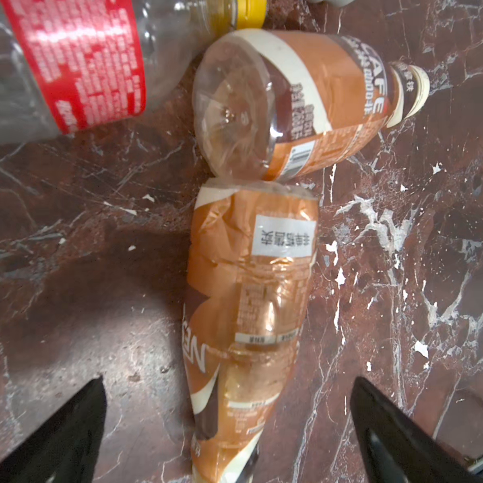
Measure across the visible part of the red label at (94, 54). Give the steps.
Real span ≈ 2.9 cm
Opposite edges: (30, 67), (139, 45)
Span in pixels = √((139 - 30)² + (67 - 45)²) = 111 px
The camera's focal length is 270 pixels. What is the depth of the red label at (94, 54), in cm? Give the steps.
Depth = focal length × real span / span in pixels = 270 × 2.9 / 111 = 7.1 cm
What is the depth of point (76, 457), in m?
0.08
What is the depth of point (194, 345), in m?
0.12
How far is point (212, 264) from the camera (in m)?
0.11
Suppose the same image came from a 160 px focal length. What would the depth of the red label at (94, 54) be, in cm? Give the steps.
Depth = focal length × real span / span in pixels = 160 × 2.9 / 111 = 4.2 cm
